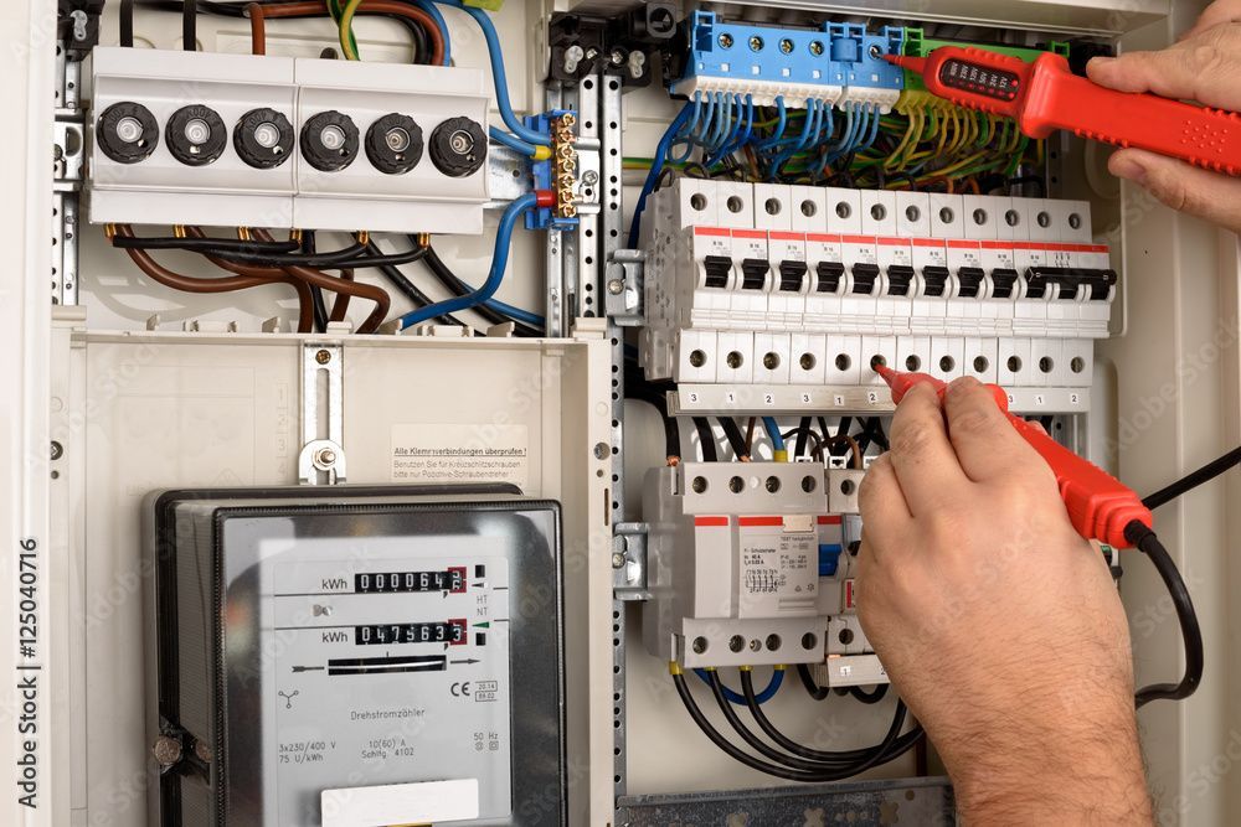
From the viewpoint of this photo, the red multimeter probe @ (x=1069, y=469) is 906 millimetres away.
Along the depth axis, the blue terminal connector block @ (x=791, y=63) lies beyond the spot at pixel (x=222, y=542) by 168 millimetres.
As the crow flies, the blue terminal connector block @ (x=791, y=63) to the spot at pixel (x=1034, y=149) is 190 millimetres.
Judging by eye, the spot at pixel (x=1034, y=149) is 1137 millimetres from the camera.
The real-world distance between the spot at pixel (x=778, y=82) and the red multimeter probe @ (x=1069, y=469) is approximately 271 millimetres.
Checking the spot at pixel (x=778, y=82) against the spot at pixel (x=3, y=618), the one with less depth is the spot at pixel (x=3, y=618).
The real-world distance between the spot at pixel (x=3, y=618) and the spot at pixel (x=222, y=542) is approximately 110 millimetres.
